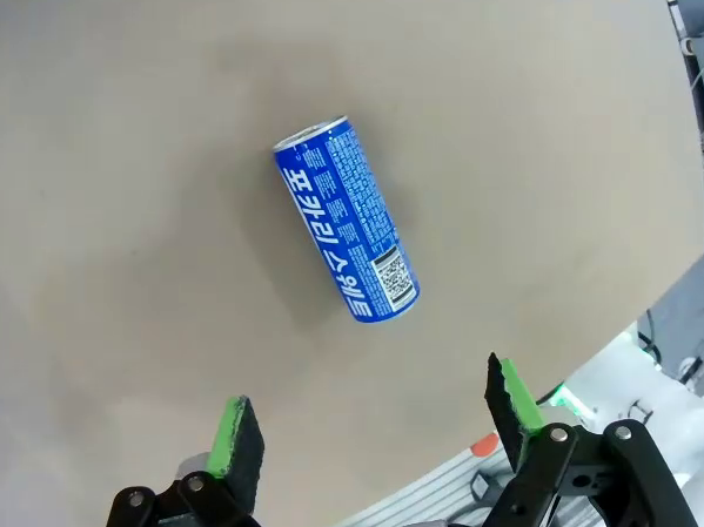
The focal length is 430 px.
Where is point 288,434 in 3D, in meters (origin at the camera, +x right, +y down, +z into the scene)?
(-0.053, 0.143, 0.335)

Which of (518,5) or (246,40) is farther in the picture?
(518,5)

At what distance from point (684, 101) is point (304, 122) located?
428mm

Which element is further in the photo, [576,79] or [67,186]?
[576,79]

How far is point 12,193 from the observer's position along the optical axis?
8.89 inches

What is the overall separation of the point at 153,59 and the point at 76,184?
0.10 meters

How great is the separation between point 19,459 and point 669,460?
2.391ft

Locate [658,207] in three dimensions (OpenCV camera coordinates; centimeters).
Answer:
(33.6, -6.4, 38.1)

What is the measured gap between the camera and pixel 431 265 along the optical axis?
322mm

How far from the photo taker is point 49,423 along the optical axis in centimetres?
27.7

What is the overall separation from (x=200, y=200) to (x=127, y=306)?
93 millimetres

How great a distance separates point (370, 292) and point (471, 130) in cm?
14.5

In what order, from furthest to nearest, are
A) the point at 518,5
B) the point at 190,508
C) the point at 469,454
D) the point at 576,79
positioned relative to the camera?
the point at 469,454 → the point at 576,79 → the point at 518,5 → the point at 190,508

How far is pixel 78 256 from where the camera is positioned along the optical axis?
25.2 cm

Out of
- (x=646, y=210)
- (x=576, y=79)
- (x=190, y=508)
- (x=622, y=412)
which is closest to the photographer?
(x=190, y=508)

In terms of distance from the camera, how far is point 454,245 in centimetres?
32.3

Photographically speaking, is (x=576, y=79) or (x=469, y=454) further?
(x=469, y=454)

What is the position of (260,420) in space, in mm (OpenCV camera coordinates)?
(-74, 127, 324)

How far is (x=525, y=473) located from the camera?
0.288 feet

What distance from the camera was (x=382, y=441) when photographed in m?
0.36

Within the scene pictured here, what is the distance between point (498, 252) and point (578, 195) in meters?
0.10

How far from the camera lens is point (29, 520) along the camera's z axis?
0.965 ft

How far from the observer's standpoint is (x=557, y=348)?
39.3cm
